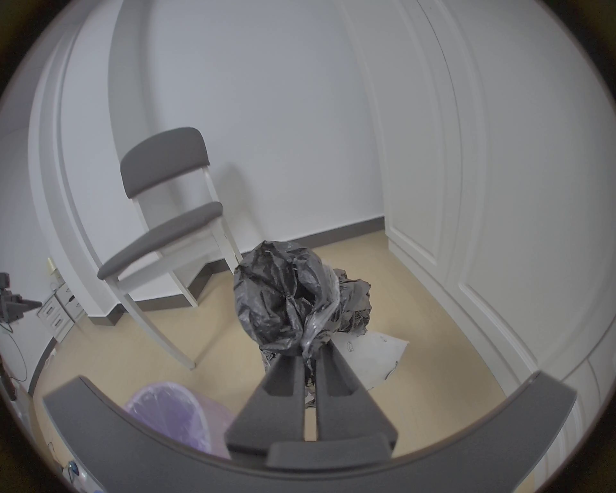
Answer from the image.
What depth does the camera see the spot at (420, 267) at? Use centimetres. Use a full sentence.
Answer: The estimated depth of the spot at (420, 267) from the camera is 54 centimetres.
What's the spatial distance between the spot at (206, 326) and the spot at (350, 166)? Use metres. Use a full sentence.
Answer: In the real scene, the spot at (206, 326) and the spot at (350, 166) are separated by 1.03 metres, point to point.
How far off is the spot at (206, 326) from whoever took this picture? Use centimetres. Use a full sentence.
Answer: The spot at (206, 326) has a depth from the camera of 61 centimetres.
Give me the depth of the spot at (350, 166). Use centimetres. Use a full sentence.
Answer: The spot at (350, 166) is at a depth of 80 centimetres.
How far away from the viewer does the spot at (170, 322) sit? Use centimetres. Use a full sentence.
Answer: The distance between the lens and the spot at (170, 322) is 66 centimetres.
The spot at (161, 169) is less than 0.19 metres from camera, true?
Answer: no
